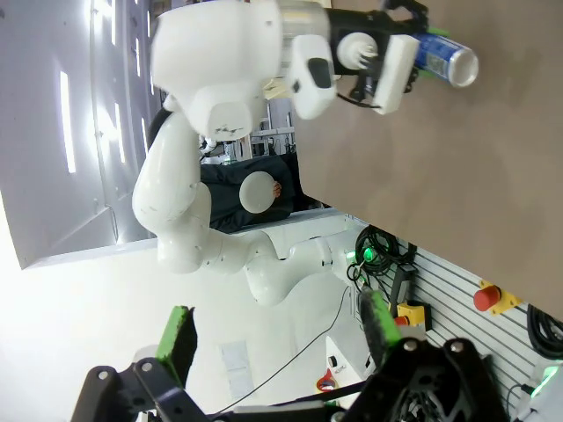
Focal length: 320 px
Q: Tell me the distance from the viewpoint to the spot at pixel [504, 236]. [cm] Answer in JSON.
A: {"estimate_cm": 34.3}
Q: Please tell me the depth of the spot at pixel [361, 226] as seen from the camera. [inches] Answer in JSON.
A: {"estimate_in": 39.6}
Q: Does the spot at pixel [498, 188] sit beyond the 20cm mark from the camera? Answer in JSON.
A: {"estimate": true}
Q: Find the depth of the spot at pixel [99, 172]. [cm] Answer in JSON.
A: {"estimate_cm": 352.2}
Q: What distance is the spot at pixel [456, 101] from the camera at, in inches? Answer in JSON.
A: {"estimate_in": 14.9}
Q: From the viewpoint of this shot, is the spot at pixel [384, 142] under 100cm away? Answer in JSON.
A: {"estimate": true}
